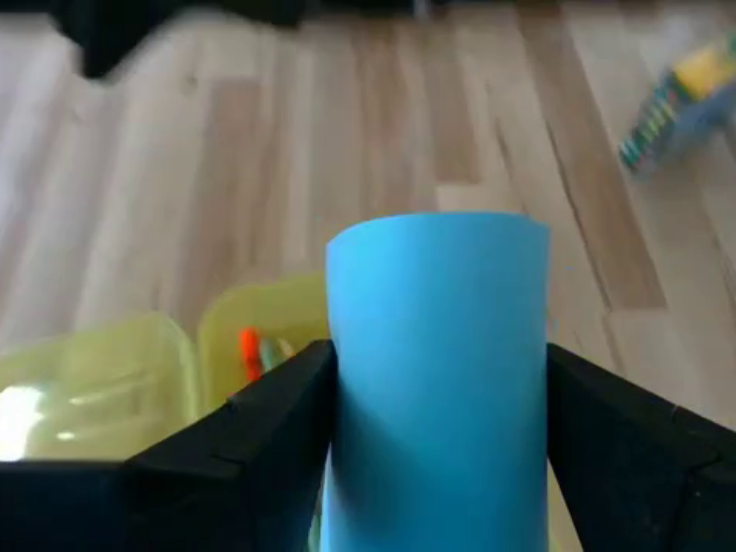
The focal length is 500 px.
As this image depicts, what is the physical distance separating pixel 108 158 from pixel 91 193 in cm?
3.1

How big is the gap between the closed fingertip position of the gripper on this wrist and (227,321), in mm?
212

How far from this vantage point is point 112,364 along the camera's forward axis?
0.941 ft

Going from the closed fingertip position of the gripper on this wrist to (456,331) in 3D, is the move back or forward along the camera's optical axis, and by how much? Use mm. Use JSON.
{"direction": "back", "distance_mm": 27}

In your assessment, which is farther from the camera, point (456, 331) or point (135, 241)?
point (135, 241)

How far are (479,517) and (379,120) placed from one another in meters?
0.330

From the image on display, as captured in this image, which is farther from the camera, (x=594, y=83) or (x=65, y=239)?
(x=594, y=83)

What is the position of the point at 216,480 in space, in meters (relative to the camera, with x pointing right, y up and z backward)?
(-0.016, -0.021, -0.052)

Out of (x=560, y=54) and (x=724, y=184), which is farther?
(x=560, y=54)

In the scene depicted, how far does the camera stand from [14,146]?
36.7 centimetres

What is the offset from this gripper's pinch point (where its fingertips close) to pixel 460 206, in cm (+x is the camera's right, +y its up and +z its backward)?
(4.6, 6.7, -22.3)

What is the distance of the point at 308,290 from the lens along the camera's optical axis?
30.5 cm

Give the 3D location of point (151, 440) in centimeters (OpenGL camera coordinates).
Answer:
(-11.4, -8.7, -26.6)

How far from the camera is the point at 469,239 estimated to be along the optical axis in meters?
0.083

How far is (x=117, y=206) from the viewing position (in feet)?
1.113

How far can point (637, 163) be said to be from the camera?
0.332m

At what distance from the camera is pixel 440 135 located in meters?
0.361

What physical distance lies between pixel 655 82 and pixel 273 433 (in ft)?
1.432

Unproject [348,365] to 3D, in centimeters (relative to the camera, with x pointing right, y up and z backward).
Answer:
(-0.3, -1.6, -9.0)

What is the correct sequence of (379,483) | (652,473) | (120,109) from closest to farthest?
(652,473) → (379,483) → (120,109)

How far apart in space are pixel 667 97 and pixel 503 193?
11.3 cm

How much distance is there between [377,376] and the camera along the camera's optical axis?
8.5 centimetres

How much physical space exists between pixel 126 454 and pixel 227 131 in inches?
8.90

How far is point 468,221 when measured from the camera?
3.29 inches

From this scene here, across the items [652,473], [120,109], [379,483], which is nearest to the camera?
[652,473]

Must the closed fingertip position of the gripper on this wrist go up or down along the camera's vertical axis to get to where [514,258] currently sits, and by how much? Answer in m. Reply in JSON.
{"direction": "up", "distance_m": 0.023}
